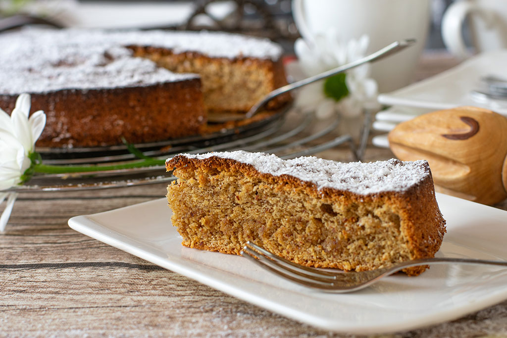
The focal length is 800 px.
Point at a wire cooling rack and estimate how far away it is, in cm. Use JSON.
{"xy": [250, 139], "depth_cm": 53.3}
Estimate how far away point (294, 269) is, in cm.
36.5
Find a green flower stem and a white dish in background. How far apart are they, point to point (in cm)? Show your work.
Green flower stem: at (95, 168), depth ~ 46.1 cm
White dish in background: at (399, 114), depth ~ 48.9 cm
Gap across the image ~ 18.3 cm
Depth gap = 48.9 - 46.1 = 2.8 cm
Total distance = sqrt(gap across the image**2 + depth gap**2) = sqrt(18.3**2 + 2.8**2) = 18.5 cm
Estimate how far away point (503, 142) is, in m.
0.430
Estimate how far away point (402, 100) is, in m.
0.487
